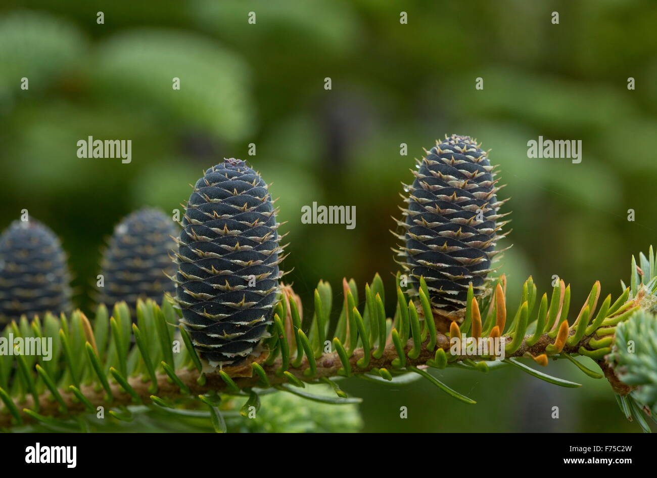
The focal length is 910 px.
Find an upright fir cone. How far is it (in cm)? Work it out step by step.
Position in the image: (228, 262)
Edges: (224, 365), (232, 158)
Span in the image = √((232 - 224)² + (365 - 158)²) = 207 px
Actual span ≈ 5.9 cm
Depth = focal length · actual span / span in the image = 910 · 5.9 / 207 = 25.9 cm
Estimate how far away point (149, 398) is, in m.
0.28
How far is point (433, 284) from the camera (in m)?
0.27
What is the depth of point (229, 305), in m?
0.26
